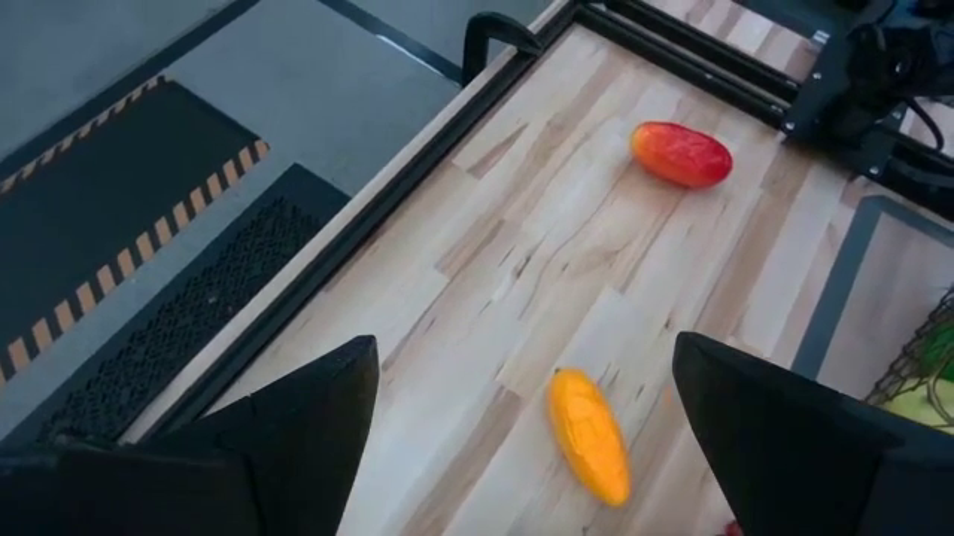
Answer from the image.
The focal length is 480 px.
Q1. If you measured the orange pepper with a tape, what would you get along its longest side?
A1. 0.118 m

Q2. How wide should I open the fingers to get around the orange pepper?
A2. 0.055 m

Q3. Estimate how far from the lens the orange pepper is.
A3. 0.395 m

